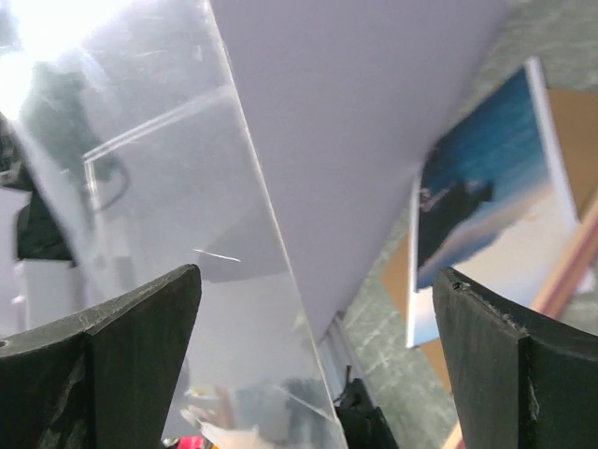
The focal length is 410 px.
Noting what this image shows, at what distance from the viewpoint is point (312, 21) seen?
696 mm

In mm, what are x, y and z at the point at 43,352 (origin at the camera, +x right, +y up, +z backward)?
(-44, -22, -74)

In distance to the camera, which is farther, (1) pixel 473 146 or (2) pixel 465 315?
(1) pixel 473 146

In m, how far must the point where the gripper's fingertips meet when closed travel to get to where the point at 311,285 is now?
0.720

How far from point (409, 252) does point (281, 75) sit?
1.271 ft

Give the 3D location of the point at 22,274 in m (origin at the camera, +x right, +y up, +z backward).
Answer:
(-0.288, -0.052, -0.447)

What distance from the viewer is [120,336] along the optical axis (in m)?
0.095

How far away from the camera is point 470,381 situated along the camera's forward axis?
0.104 meters

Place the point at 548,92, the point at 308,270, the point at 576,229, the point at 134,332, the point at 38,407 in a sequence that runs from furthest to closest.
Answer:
1. the point at 308,270
2. the point at 548,92
3. the point at 576,229
4. the point at 134,332
5. the point at 38,407

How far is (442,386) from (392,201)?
399 mm

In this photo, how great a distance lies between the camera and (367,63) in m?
0.731

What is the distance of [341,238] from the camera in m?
0.834

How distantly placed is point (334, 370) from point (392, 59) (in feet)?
2.005

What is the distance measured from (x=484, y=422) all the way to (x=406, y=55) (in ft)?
2.467

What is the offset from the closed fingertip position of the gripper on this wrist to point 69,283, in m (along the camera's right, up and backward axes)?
(-0.253, -0.046, -0.307)

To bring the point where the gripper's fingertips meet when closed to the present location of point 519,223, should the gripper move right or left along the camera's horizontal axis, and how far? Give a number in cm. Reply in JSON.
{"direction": "right", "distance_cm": 27.7}

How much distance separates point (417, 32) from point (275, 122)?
30.9cm

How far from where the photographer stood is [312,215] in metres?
0.810

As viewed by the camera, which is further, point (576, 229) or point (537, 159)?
point (537, 159)

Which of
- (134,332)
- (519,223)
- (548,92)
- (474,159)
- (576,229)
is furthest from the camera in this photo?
(474,159)

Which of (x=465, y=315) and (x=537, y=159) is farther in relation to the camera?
(x=537, y=159)

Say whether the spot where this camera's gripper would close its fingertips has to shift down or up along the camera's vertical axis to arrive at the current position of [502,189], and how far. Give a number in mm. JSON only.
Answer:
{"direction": "up", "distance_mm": 68}

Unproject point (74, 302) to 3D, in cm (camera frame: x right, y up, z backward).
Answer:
(-24.5, -8.5, -46.3)

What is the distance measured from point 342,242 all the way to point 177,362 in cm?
71.9

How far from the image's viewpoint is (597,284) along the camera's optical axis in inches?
14.89

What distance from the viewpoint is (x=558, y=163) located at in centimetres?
47.5

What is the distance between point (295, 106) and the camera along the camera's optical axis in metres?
0.737
